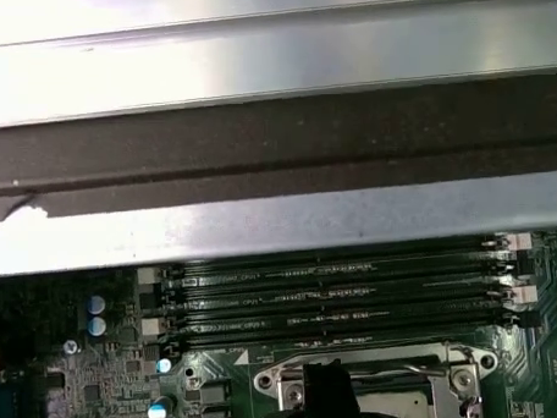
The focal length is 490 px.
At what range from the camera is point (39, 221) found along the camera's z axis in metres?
0.06

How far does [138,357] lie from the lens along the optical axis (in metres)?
0.21

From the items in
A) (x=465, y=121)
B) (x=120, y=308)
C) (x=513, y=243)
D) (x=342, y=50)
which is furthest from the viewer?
(x=342, y=50)

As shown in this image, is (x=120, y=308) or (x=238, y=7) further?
(x=238, y=7)

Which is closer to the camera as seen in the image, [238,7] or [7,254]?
[7,254]

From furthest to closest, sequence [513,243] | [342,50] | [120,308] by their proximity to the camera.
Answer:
[342,50] > [120,308] > [513,243]

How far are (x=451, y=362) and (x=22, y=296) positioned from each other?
0.19m

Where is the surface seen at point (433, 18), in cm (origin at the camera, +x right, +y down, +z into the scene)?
(7.4, -9.1, 22.9)

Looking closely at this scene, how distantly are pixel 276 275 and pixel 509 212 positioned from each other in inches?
6.08

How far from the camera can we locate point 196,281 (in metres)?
0.21

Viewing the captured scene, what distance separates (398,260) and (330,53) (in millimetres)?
105

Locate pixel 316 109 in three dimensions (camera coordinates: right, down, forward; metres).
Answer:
(0.005, -0.012, 0.059)

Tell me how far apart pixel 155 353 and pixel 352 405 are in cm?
9.4

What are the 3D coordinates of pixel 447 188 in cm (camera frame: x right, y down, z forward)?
(2.1, -0.2, 5.8)

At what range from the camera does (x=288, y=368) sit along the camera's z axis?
20.2 centimetres

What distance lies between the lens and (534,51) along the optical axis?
22.5cm

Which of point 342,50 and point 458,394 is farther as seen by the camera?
point 342,50

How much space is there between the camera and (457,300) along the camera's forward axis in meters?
0.20

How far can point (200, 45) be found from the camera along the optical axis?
24.0 centimetres

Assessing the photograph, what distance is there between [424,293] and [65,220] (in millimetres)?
169

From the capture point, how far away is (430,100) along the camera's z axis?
0.06 m

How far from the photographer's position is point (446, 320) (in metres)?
0.20

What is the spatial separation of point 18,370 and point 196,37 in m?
0.17
